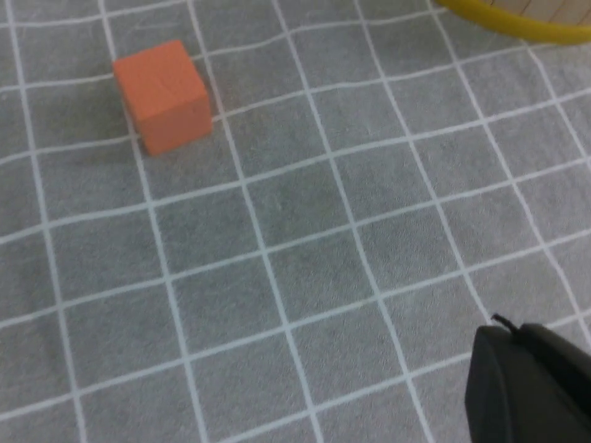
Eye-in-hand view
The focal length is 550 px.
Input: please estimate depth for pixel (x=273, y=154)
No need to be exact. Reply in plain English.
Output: Around 30 cm.
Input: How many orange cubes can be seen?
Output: There is one orange cube.
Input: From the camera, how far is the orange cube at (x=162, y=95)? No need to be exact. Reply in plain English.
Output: 26 cm or so.
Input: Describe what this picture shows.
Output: An orange cube sits on a grey cloth with a white grid pattern, with part of a yellow-rimmed object at the top right and a black gripper part at the bottom right.
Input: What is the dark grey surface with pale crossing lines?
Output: A checked cloth
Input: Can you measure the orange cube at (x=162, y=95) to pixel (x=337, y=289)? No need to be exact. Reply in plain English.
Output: Just about 13 cm.
